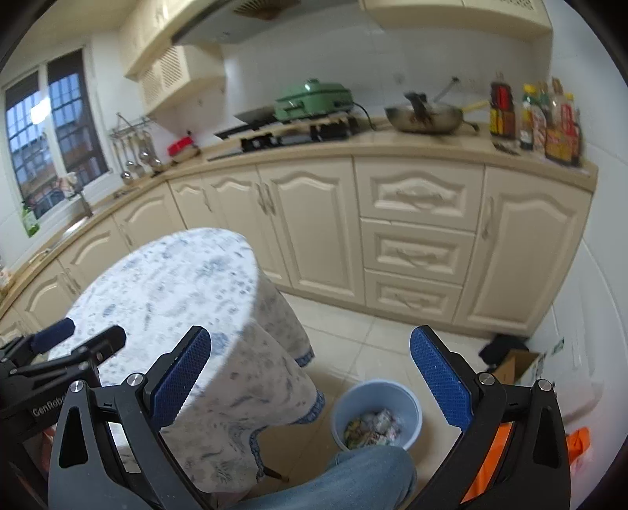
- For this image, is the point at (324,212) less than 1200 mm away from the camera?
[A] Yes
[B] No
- A
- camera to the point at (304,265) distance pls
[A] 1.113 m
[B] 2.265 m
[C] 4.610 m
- A
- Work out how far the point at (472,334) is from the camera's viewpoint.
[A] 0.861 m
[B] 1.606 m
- A
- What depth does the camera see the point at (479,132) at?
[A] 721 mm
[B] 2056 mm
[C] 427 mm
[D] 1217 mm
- A
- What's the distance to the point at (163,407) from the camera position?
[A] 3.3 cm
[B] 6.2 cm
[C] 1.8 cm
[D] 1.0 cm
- B
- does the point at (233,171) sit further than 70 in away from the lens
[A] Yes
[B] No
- B
